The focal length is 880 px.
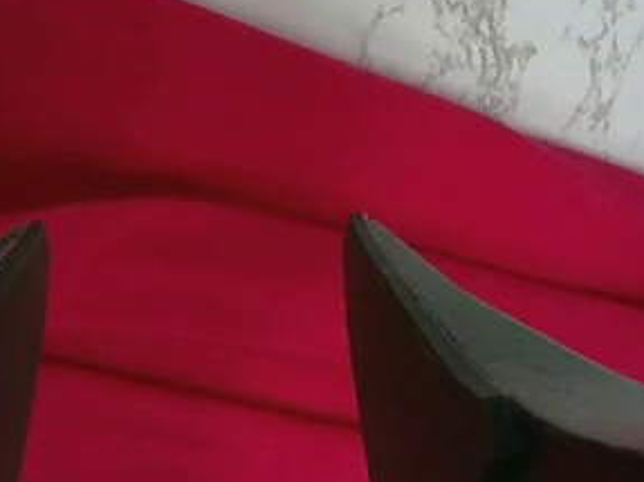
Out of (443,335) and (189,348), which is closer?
(443,335)

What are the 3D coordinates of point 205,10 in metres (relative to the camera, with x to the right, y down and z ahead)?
(-0.027, -0.054, 0.200)

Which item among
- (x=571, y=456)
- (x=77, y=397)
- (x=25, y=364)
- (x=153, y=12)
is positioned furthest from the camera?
(x=77, y=397)

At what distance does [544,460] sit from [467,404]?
17 mm

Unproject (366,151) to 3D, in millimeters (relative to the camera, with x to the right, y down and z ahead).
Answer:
(11, -24, 231)

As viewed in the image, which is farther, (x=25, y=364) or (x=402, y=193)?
(x=402, y=193)

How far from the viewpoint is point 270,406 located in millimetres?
246

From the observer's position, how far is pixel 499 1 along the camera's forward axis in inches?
9.57

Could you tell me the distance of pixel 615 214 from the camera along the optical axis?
0.909 ft

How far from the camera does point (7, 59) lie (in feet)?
0.590

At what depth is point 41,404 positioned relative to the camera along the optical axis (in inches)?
8.28

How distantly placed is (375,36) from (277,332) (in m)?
0.081

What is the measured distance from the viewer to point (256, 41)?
8.18 inches

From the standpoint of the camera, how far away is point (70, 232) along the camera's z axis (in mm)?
197

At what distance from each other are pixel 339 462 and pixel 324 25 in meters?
0.124

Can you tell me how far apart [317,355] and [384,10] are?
0.093m

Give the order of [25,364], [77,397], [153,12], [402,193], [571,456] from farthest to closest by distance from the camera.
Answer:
[402,193], [77,397], [153,12], [25,364], [571,456]

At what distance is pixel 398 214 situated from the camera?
0.242m

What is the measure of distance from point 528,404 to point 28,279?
3.02 inches

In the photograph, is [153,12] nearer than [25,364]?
No

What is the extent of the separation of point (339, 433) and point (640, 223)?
11.2 centimetres

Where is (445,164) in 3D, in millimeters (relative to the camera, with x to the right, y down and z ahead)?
(33, -21, 243)

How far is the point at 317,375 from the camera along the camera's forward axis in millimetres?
247
